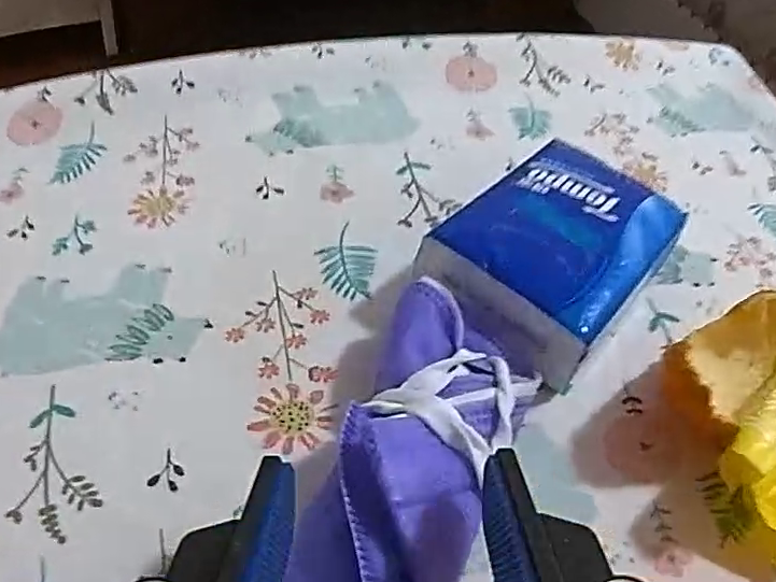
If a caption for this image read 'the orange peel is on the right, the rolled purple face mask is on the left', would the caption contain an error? no
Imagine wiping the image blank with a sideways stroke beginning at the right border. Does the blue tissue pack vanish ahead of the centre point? yes
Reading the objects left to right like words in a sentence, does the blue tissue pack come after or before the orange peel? before
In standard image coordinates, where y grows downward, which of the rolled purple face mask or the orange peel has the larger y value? the rolled purple face mask
